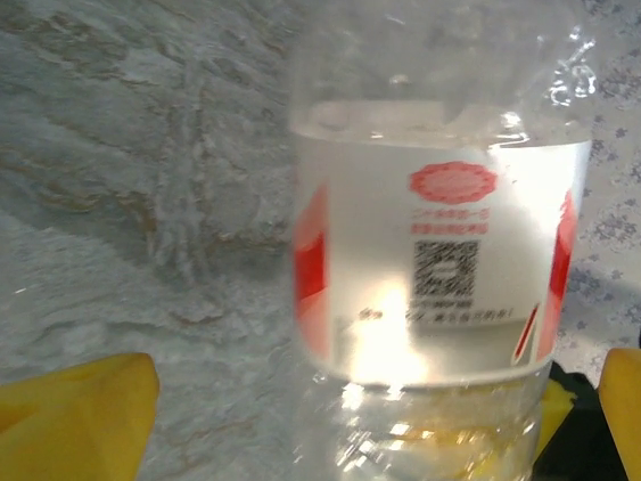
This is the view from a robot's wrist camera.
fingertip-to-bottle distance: 0.6 centimetres
